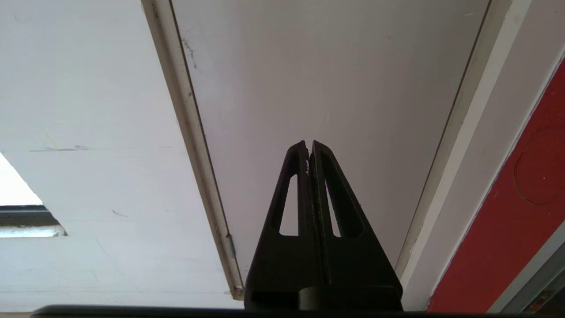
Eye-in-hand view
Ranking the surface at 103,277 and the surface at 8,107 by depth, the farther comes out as the surface at 103,277.
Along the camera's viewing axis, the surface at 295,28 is 47.9 cm out.
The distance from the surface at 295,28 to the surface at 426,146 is 37.1 cm.
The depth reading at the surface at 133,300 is 100.8 cm.
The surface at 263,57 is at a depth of 50.9 cm.
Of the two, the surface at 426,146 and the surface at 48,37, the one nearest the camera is the surface at 48,37.
